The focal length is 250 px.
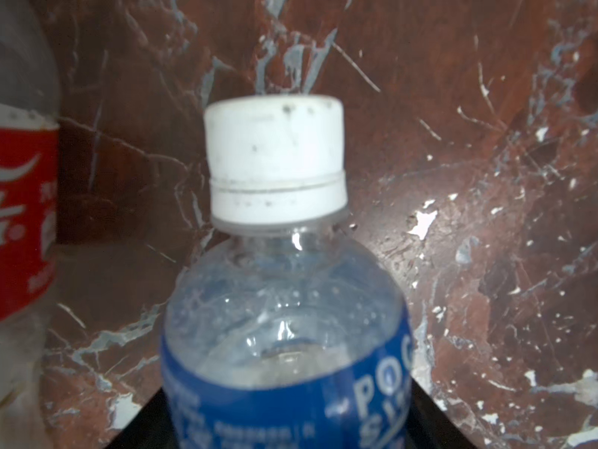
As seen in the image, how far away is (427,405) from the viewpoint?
6.8 centimetres

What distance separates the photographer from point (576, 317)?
0.12 m

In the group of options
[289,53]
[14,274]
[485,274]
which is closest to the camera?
[14,274]

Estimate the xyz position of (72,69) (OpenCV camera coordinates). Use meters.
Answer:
(-0.074, -0.047, 0.079)

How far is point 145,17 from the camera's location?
0.252 feet

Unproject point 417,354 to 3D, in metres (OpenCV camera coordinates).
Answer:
(0.055, 0.057, 0.119)

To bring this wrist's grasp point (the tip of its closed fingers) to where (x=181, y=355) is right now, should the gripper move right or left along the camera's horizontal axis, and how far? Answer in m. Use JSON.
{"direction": "left", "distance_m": 0.025}

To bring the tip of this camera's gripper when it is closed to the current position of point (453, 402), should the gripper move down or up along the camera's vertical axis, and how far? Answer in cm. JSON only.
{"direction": "down", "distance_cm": 3.2}

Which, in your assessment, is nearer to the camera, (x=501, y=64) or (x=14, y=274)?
(x=14, y=274)

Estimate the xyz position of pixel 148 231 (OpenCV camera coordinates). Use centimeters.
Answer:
(-5.8, 0.3, 9.5)

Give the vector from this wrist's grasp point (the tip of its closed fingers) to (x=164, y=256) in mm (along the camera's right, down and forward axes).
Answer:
(-49, -39, 4)

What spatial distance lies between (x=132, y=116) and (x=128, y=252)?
47mm

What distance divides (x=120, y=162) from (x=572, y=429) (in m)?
0.25

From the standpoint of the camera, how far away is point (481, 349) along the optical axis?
121 millimetres

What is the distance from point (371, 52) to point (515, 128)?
60mm

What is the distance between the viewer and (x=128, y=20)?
77 mm

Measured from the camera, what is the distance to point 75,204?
0.295 ft

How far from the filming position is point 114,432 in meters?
0.12

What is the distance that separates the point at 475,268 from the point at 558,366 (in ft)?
0.24

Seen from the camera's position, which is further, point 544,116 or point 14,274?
point 544,116

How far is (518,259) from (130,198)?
6.23 inches

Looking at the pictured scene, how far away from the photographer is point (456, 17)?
0.08 metres

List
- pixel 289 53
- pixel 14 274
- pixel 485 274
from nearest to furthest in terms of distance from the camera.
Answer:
pixel 14 274, pixel 289 53, pixel 485 274

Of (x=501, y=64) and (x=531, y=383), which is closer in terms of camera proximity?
(x=501, y=64)

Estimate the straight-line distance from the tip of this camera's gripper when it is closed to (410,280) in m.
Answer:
0.06

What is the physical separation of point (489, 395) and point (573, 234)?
81 mm

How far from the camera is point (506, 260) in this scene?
0.360ft
